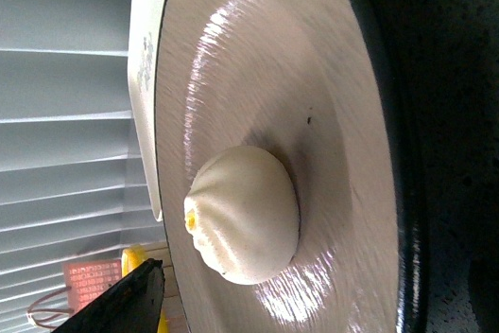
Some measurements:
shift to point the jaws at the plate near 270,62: left 0.01 metres / up 0.04 metres
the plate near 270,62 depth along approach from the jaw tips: 0.09 metres
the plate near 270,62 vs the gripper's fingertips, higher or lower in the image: higher
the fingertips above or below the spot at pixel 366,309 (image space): above
